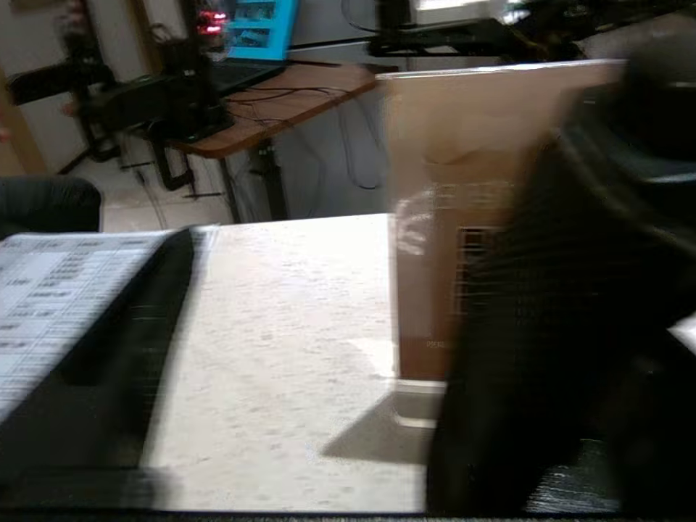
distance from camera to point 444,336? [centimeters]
Approximately 23.0 centimeters
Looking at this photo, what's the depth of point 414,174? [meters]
Approximately 0.198 meters
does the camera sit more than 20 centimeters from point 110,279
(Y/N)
Y
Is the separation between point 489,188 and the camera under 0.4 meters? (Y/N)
Y
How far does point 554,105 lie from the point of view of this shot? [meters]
Approximately 0.176 meters
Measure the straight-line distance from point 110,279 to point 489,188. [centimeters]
Approximately 30.0 centimeters
